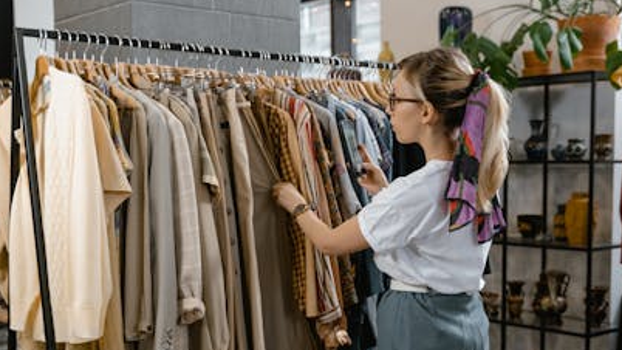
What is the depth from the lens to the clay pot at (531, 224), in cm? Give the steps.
Edge pixels: (516, 225), (543, 225)
True size across the line of sight ~ 13.4 cm
Size in the image = 543 - 516 = 27 px
Focal length ~ 840 px
Depth = focal length * true size / size in the image = 840 * 13.4 / 27 = 416.9 cm
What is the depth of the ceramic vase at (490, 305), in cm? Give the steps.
Edge pixels: (490, 291), (495, 320)
True size across the line of sight ~ 15.7 cm
Size in the image = sqrt((495 - 490)**2 + (320 - 291)**2) = 29 px
Depth = focal length * true size / size in the image = 840 * 15.7 / 29 = 454.8 cm
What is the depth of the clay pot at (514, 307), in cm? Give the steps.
Edge pixels: (514, 296), (514, 321)
True size across the line of sight ~ 12.4 cm
Size in the image = 321 - 296 = 25 px
Depth = focal length * true size / size in the image = 840 * 12.4 / 25 = 416.6 cm
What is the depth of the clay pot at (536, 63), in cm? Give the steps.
Edge pixels: (523, 63), (550, 63)
True size across the line of sight ~ 13.5 cm
Size in the image = 550 - 523 = 27 px
Depth = focal length * true size / size in the image = 840 * 13.5 / 27 = 420.0 cm
